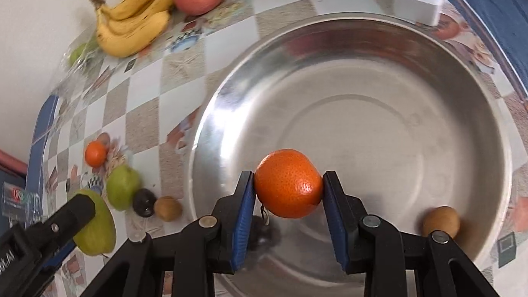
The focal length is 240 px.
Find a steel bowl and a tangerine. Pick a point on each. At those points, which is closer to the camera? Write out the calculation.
Steel bowl: at (375, 100), depth ≈ 17.9 cm
Tangerine: at (288, 183), depth ≈ 10.4 cm
Compare the depths: 10.4 < 17.9
Closer: tangerine
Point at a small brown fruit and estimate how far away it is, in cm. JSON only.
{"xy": [167, 207], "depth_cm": 17.1}
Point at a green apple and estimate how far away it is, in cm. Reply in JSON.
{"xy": [124, 179], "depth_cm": 18.7}
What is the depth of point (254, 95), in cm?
20.0
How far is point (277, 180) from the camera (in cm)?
10.6
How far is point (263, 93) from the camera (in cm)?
20.2
